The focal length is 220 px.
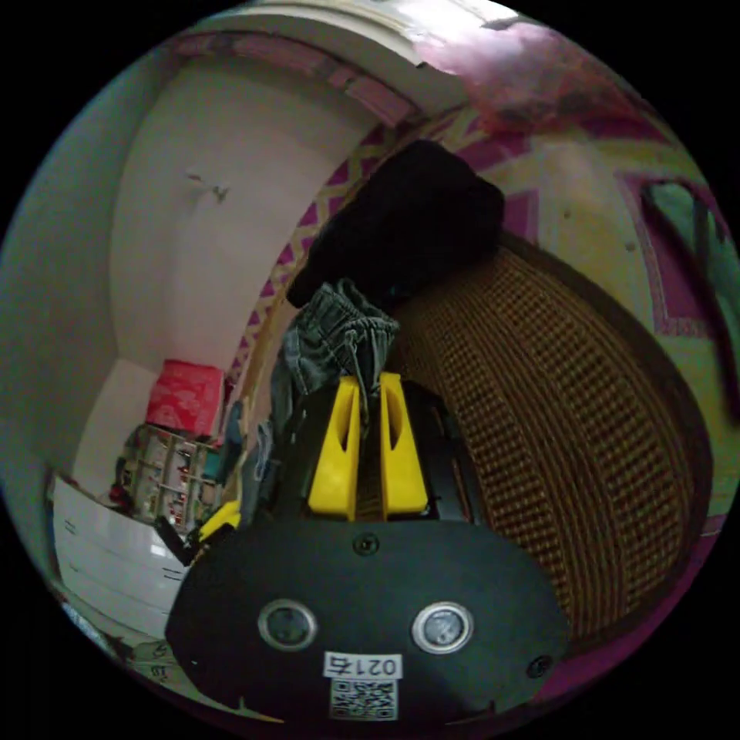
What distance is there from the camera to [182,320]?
231.6 cm

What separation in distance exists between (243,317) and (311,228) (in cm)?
146.5

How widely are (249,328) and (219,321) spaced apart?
447mm

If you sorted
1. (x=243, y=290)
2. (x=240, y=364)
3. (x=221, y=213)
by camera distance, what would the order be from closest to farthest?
1. (x=221, y=213)
2. (x=243, y=290)
3. (x=240, y=364)

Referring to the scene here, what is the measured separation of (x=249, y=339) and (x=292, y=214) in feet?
5.897

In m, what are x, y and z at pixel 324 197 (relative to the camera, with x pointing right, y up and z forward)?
(-0.451, 1.663, 1.627)

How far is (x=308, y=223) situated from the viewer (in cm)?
180.8

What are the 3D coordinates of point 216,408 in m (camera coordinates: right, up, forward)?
(-2.431, -0.508, 2.914)

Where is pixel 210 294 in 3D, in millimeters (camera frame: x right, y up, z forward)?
(-2012, 1000, 2174)

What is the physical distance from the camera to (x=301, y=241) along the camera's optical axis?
1934 mm

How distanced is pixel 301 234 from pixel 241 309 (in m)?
1.247

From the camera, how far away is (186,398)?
2691mm

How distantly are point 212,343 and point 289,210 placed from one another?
219.1cm

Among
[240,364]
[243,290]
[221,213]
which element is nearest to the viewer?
[221,213]

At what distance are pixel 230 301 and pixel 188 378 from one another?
5.336 feet

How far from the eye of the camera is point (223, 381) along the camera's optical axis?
315.4 cm

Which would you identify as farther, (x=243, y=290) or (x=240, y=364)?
(x=240, y=364)

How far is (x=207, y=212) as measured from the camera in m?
1.455

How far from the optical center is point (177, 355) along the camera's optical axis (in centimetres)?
273.9

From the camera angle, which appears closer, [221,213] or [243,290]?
[221,213]

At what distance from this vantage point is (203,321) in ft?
7.981

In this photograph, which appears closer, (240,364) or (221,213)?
(221,213)

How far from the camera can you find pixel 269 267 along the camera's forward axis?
6.918 ft
